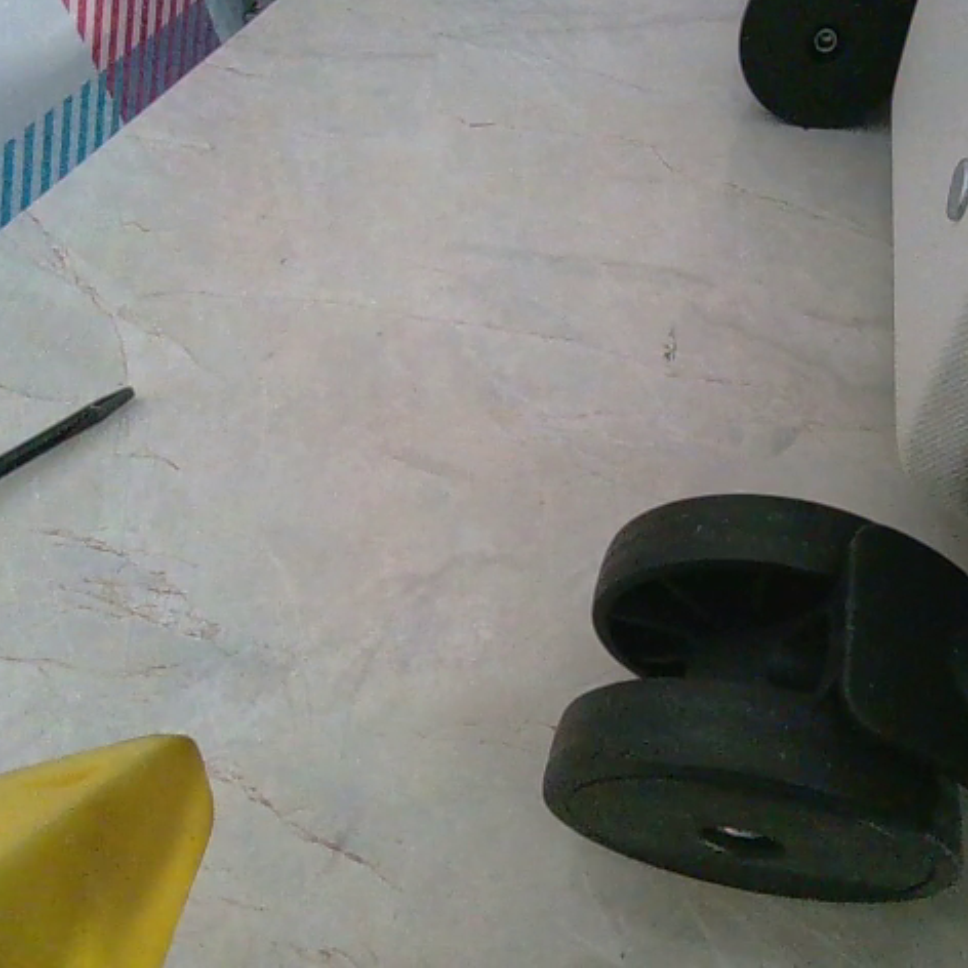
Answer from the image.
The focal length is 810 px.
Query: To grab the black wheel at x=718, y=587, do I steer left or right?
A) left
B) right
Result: B
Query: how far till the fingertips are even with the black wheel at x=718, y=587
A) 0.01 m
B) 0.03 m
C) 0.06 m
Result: B
